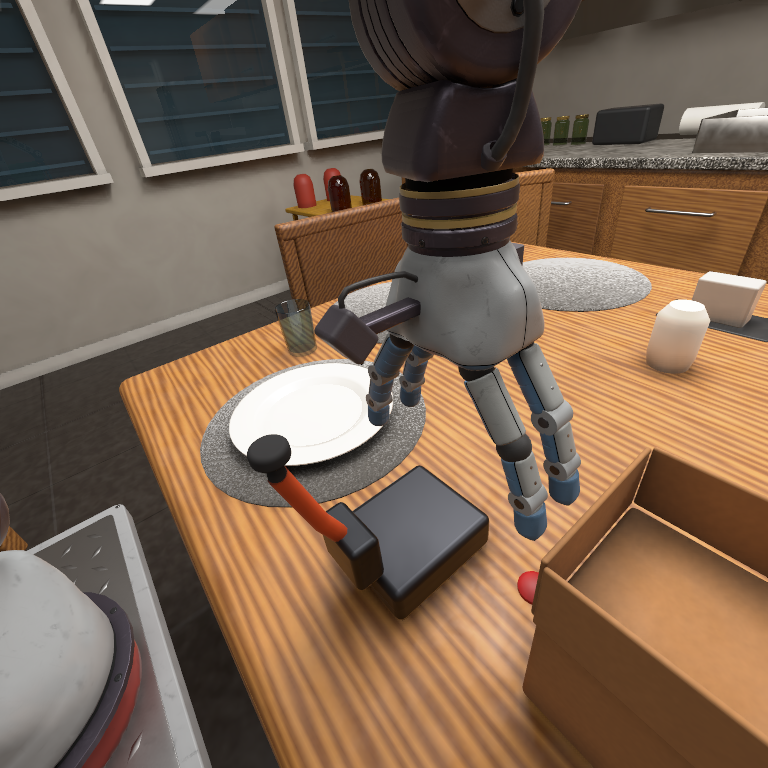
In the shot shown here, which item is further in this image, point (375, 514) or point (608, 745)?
point (375, 514)

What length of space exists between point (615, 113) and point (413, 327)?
2.88m

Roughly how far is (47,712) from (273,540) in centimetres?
22.4

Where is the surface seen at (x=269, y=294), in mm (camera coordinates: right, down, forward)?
(-966, -755, 3352)

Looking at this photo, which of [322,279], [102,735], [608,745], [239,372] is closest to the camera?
[608,745]

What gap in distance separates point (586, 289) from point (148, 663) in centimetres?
101.5

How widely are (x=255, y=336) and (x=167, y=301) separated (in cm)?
240.3

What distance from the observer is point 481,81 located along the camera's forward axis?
0.15 m

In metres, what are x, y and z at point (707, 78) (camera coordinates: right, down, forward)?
(1.819, -1.718, 2.234)

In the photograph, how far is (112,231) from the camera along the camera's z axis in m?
2.54

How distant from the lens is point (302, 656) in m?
0.36

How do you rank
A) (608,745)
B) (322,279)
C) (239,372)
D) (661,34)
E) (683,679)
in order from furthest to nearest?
(661,34), (322,279), (239,372), (608,745), (683,679)

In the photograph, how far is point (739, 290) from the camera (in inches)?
27.77

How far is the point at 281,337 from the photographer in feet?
2.97

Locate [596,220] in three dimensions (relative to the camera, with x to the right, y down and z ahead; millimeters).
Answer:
(1140, -877, 2131)

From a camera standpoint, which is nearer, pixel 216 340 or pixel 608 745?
pixel 608 745

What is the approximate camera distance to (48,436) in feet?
6.61

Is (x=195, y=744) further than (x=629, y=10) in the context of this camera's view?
No

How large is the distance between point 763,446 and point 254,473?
0.66 metres

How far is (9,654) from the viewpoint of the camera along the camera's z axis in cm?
25.9

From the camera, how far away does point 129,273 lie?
8.815 ft

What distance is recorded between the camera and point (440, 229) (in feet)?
0.62

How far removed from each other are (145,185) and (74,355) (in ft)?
3.99
